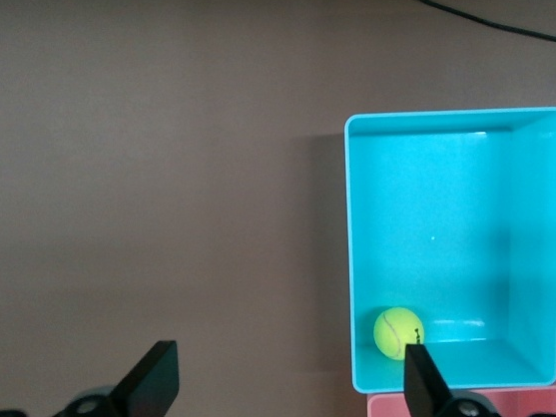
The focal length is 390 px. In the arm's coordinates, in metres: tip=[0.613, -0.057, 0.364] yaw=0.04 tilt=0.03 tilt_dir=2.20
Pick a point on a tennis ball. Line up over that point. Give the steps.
Tennis ball: pixel (397, 333)
Going straight down, the gripper lands at: (313, 230)
Gap right in the picture ~ 0.103 m
Gap up in the picture ~ -0.122 m
Picture right, in the arm's axes = (cos(yaw), sin(yaw)) = (cos(0.04), sin(0.04)) = (0.999, 0.040)
Picture up, in the arm's axes = (-sin(yaw), cos(yaw)) = (-0.040, 0.999)
Move = gap right * picture right + gap up * picture up = 0.103 * (0.999, 0.040) + (-0.122) * (-0.040, 0.999) = (0.108, -0.118) m
Target = tip + move = (0.613, -0.057) + (0.108, -0.118) = (0.721, -0.175) m
Length of the move = sqrt(0.108**2 + (-0.118)**2) = 0.160 m
Already lined up (within 0.02 m)? 0.160 >= 0.02, so no
